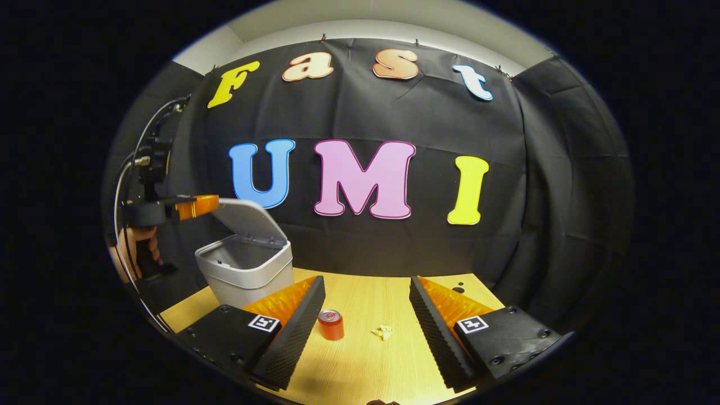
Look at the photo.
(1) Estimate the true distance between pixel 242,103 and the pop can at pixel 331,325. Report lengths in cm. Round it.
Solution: Roughly 99cm
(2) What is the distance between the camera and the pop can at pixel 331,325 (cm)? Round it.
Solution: Roughly 34cm
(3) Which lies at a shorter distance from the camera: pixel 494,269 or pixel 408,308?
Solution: Pixel 408,308
